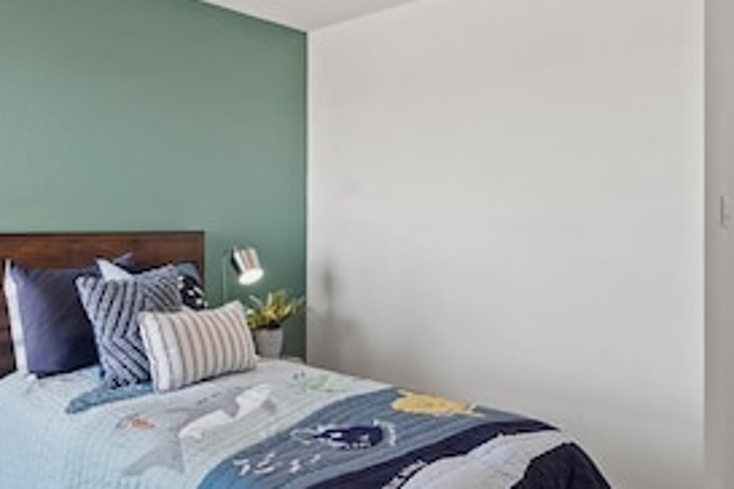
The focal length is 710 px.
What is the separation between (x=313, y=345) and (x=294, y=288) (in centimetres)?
36

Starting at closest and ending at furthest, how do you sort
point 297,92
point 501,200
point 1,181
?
point 1,181 → point 501,200 → point 297,92

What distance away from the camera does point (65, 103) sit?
118 inches

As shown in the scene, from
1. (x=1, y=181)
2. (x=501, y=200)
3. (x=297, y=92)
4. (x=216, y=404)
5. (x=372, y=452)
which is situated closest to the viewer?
(x=372, y=452)

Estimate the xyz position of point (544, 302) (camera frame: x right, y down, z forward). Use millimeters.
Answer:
(776, 249, 3299)

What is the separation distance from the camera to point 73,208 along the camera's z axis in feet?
10.0

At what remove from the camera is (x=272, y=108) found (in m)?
4.04

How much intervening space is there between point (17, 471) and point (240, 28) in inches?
98.6

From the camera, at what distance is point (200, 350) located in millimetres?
2572

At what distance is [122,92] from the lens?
127 inches

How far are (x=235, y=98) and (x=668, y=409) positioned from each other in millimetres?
2535

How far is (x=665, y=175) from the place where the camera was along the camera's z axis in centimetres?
293

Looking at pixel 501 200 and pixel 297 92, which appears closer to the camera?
pixel 501 200

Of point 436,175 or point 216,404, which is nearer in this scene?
point 216,404

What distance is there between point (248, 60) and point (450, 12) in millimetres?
1125

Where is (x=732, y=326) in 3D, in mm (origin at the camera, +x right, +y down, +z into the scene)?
(1561, 343, 3260)

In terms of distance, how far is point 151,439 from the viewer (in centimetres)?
199

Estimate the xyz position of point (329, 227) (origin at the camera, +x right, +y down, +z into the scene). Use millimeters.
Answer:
(-243, -113, 4190)

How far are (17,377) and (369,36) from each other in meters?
2.52

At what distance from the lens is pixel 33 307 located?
2.63 metres

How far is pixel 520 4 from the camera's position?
332 centimetres

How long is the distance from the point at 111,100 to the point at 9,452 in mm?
1599

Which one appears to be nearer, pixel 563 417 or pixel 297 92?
pixel 563 417
